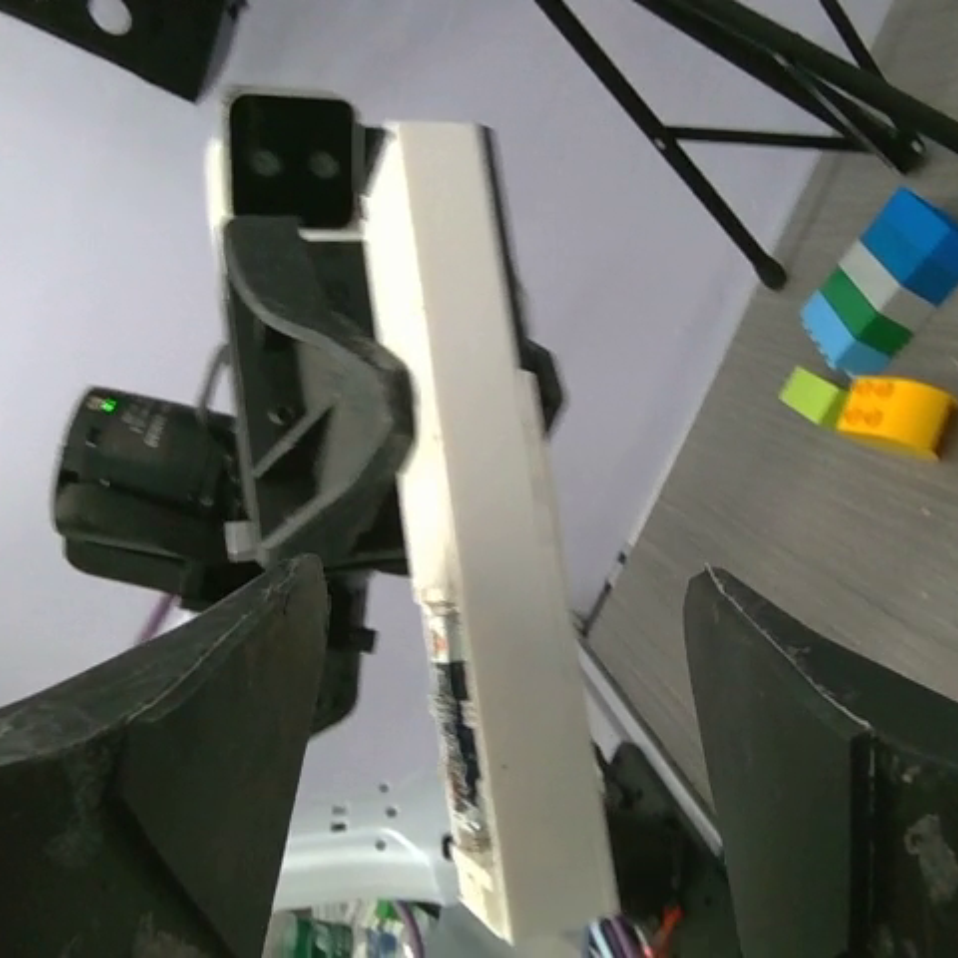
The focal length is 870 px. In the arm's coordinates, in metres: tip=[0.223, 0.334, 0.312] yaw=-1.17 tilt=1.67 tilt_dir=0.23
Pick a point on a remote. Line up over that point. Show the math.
Remote: at (479, 499)
Where the gripper would land: (504, 579)
Gap right in the picture ≈ 0.004 m
Gap up in the picture ≈ 0.014 m
Picture right, in the arm's axes = (cos(yaw), sin(yaw)) = (cos(-1.17), sin(-1.17)) = (0.390, -0.921)
Picture up, in the arm's axes = (-sin(yaw), cos(yaw)) = (0.921, 0.390)
Move = gap right × picture right + gap up × picture up = 0.004 × (0.390, -0.921) + 0.014 × (0.921, 0.390) = (0.014, 0.002) m
Target = tip + move = (0.223, 0.334) + (0.014, 0.002) = (0.237, 0.336) m
Length of the move = √(0.014² + 0.002²) = 0.014 m
Lined up to begin with (within 0.02 m)? 0.014 < 0.02, so yes
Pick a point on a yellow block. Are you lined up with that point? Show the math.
Yellow block: at (899, 416)
Where the gripper would land: (504, 579)
Gap right in the picture ≈ -0.031 m (measured in the arm's xy plane; from this camera angle, the point appears right of the landing spot)
Gap up in the picture ≈ 0.264 m
Picture right, in the arm's axes = (cos(yaw), sin(yaw)) = (cos(-1.17), sin(-1.17)) = (0.390, -0.921)
Picture up, in the arm's axes = (-sin(yaw), cos(yaw)) = (0.921, 0.390)
Move = gap right × picture right + gap up × picture up = -0.031 × (0.390, -0.921) + 0.264 × (0.921, 0.390) = (0.231, 0.132) m
Target = tip + move = (0.223, 0.334) + (0.231, 0.132) = (0.454, 0.466) m
Length of the move = √(0.231² + 0.132²) = 0.266 m
Lined up (within 0.02 m)? 0.266 ≥ 0.02, so no
